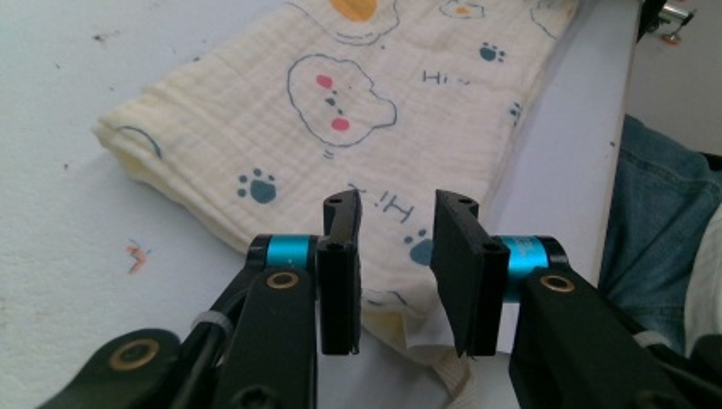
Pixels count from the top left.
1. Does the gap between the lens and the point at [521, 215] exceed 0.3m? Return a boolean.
false
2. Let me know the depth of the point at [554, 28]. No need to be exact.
about 0.25m
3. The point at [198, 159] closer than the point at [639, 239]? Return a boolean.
true
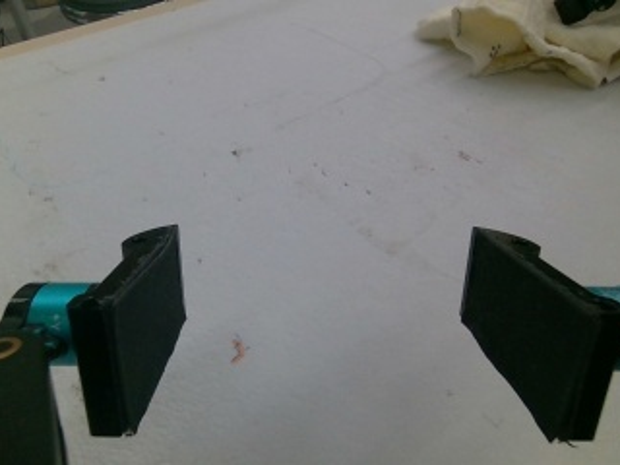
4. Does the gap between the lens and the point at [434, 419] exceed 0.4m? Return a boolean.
false
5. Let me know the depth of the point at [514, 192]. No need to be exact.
about 0.26m
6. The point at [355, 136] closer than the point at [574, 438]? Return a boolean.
false
